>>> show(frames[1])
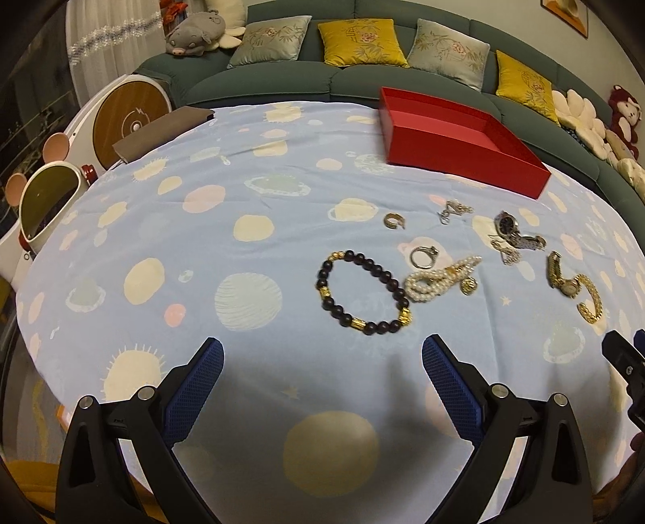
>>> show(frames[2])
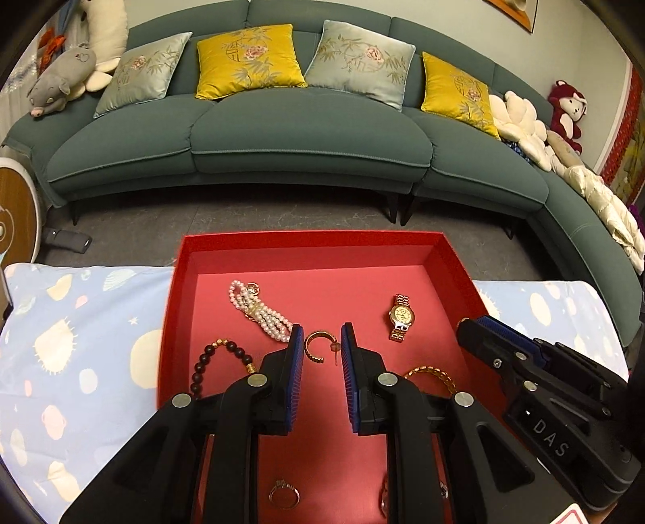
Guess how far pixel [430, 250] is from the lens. 244mm
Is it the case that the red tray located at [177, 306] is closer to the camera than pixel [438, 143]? yes
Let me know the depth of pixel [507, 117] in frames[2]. 878mm
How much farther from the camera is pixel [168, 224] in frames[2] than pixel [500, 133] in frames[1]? 454mm
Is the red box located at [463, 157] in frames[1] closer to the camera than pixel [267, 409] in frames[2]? no
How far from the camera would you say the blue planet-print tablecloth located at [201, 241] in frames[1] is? 197mm
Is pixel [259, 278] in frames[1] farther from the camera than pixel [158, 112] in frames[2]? no
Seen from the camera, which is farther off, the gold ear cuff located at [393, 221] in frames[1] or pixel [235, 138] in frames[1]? pixel [235, 138] in frames[1]
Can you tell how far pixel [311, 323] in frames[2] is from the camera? 201mm
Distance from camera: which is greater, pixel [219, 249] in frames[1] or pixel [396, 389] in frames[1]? pixel [219, 249] in frames[1]
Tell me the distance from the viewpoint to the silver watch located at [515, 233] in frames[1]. 192mm
